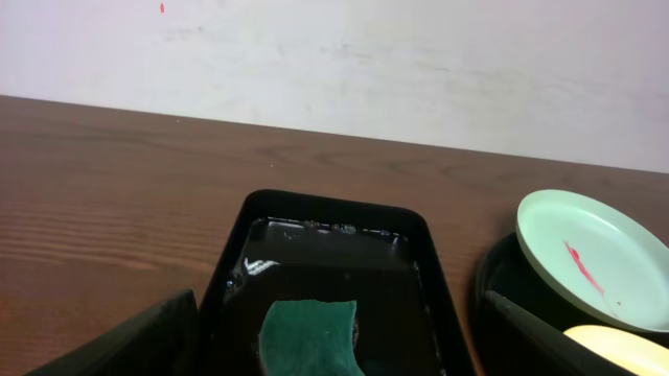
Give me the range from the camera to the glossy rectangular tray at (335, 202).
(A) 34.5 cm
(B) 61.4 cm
(A) 34.5 cm
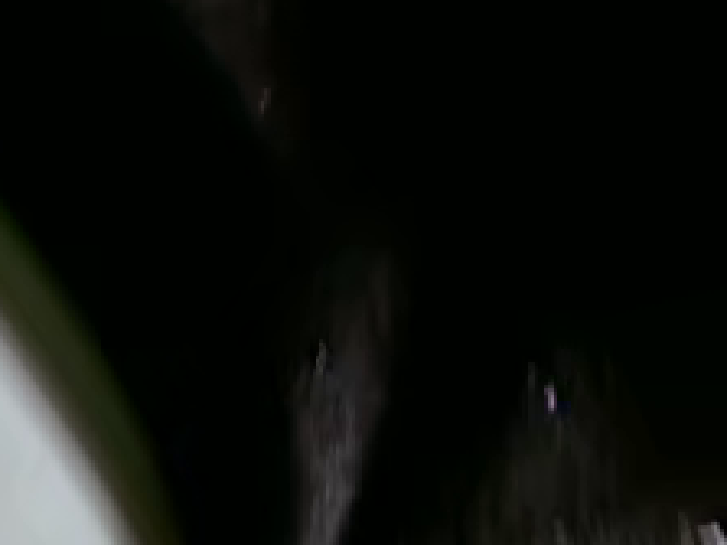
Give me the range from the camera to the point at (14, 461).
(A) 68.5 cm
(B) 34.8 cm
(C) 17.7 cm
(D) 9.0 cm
(D) 9.0 cm
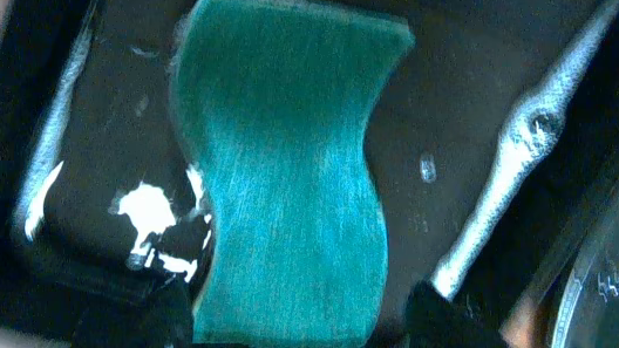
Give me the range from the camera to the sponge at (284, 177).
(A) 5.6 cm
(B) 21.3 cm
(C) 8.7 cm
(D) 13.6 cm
(D) 13.6 cm
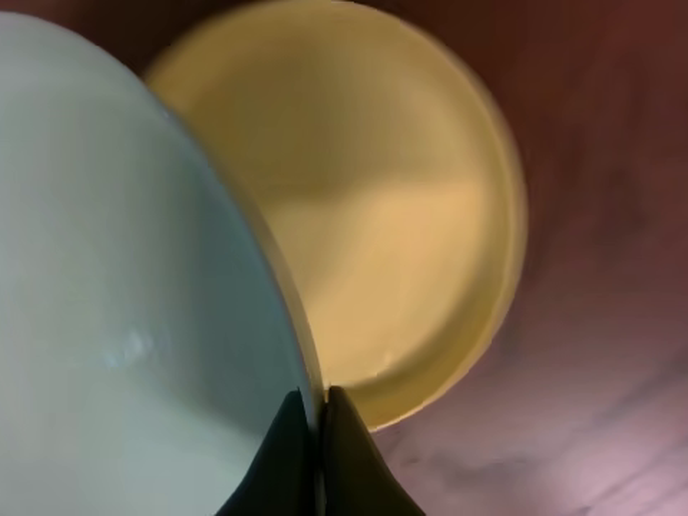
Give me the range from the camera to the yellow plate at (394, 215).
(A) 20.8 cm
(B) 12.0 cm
(A) 20.8 cm
